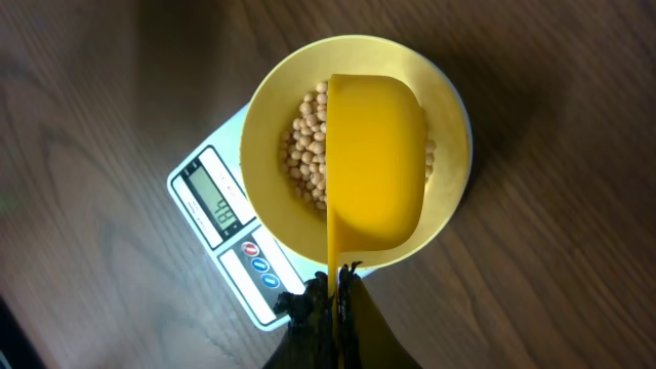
What distance separates the surface at x=558, y=295 from the camera in millimetres? Return JSON. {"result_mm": 226}
What distance separates the scoop seen at x=374, y=163 from the camera in millimetres? Return JSON. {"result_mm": 95}
What distance separates the bowl seen at x=260, y=154 from the camera in millimetres? Return JSON. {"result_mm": 195}
What distance separates the beans seen at x=305, y=154 from the camera in millimetres? Return JSON. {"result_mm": 205}
What distance separates the surface at x=422, y=16 from the camera in millimetres? Return JSON. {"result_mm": 233}
